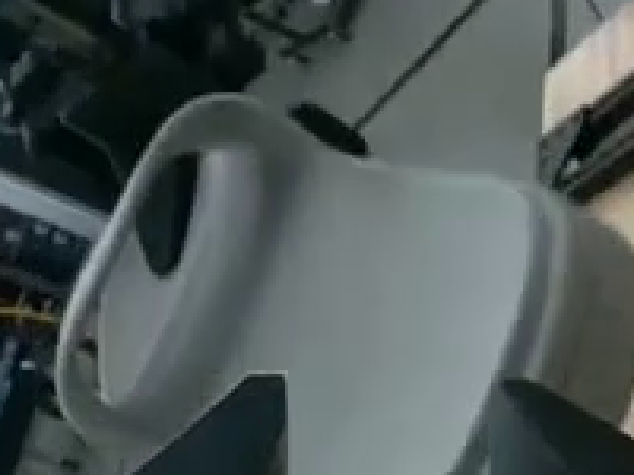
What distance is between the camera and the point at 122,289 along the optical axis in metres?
0.36

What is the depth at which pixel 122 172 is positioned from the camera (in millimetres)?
396

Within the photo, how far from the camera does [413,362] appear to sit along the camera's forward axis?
0.628ft

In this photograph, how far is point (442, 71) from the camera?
3.59 meters

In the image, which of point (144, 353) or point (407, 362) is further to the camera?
point (144, 353)

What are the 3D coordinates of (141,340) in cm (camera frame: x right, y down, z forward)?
(-5.8, 3.4, 33.9)

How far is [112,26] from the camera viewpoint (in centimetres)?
37.8

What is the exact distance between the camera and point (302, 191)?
0.912ft

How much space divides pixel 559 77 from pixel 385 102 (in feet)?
10.18

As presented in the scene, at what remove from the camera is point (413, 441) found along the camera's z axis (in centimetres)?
17.9

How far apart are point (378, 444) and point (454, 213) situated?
48mm

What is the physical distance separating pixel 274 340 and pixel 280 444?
0.560ft

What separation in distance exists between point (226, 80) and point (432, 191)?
208 millimetres

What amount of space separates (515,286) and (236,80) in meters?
0.26

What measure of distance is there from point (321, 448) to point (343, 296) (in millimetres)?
38

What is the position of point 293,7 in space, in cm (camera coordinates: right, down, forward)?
(-11.8, -110.4, 493.5)

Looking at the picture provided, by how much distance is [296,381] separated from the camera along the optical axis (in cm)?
23.8

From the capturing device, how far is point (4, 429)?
10.314 feet

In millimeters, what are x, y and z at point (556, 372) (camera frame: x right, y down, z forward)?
(39, 22, 166)
